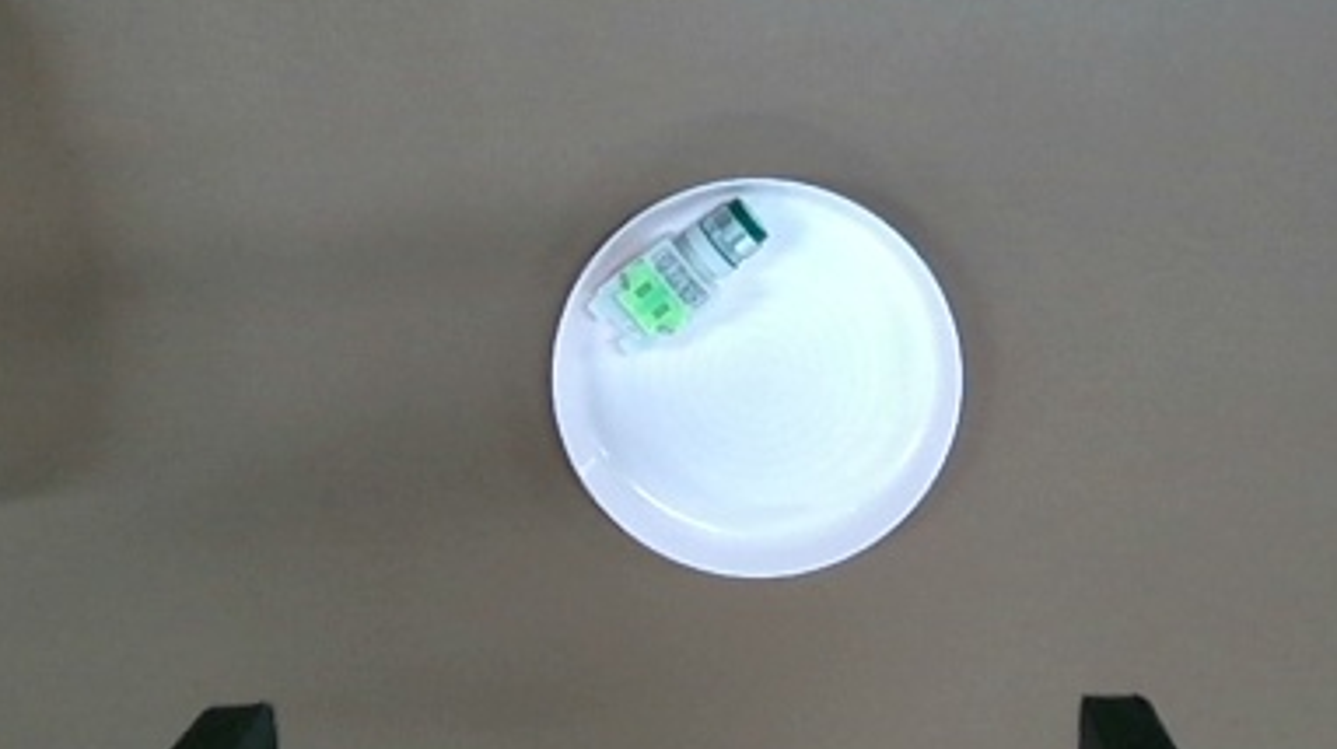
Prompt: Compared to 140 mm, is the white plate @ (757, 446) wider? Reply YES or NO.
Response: YES

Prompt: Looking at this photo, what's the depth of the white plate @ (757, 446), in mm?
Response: 630 mm

